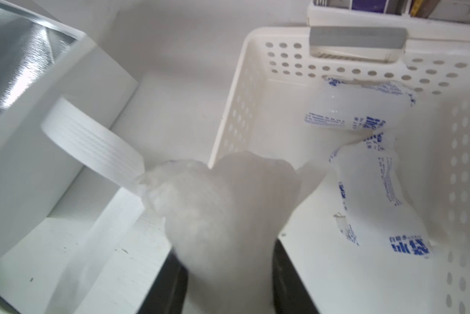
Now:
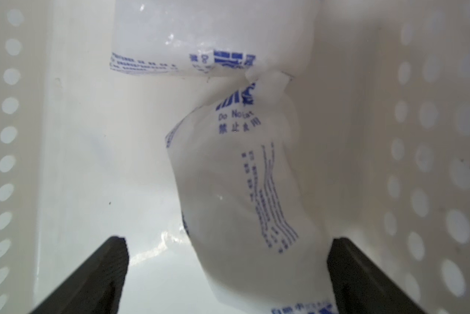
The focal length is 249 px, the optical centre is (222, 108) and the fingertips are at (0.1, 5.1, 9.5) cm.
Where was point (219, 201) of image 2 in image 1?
[365, 178]
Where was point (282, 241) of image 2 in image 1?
[396, 202]
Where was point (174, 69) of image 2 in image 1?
[342, 123]
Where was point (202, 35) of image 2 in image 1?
[361, 110]
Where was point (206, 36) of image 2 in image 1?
[363, 111]
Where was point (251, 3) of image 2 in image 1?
[385, 103]
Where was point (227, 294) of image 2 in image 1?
[365, 227]
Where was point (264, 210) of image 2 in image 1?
[387, 187]
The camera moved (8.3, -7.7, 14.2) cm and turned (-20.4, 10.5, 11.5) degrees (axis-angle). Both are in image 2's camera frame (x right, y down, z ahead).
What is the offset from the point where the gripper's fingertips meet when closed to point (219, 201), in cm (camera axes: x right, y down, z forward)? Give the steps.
Same point in image 1: (365, 178)
Lens distortion: small
With the camera's turn undone = (365, 178) rotated by (20.4, -10.5, -11.5) degrees = (309, 63)
Shift in y = 63 - 201 = -138 px
Pixels from centre = 63 - 108 = -45 px
Depth = (focal length * move down - pixels from centre * move ahead) / shift = (249 * (-7.7) - (-45) * 14.2) / (-138) = (-1917.3 - (-639)) / (-138) = -1278.3 / (-138) = 9.3 cm
Right of the camera ≈ -0.1 cm
Down from the camera ≈ 3.2 cm
From the fingertips = (right, down, depth) - fingertips = (-0.1, 3.2, 9.3) - (0.1, 5.1, 9.5) = (-0.2, -1.9, -0.2) cm
Between the fingers? maybe
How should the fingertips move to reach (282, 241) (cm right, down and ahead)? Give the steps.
Same point in image 1: (396, 202)
Lens distortion: small
With the camera's turn undone = (396, 202) rotated by (20.4, -10.5, -11.5) degrees = (334, 78)
Shift in y = 78 - 241 = -163 px
Pixels from centre = 78 - 108 = -30 px
Depth = (focal length * move down - pixels from centre * move ahead) / shift = (249 * (-7.7) - (-30) * 14.2) / (-163) = (-1917.3 - (-426)) / (-163) = -1491.3 / (-163) = 9.1 cm
Right of the camera ≈ 2.2 cm
Down from the camera ≈ 4.6 cm
From the fingertips = (right, down, depth) - fingertips = (2.2, 4.6, 9.1) - (0.1, 5.1, 9.5) = (2.1, -0.5, -0.4) cm
Between the fingers? maybe
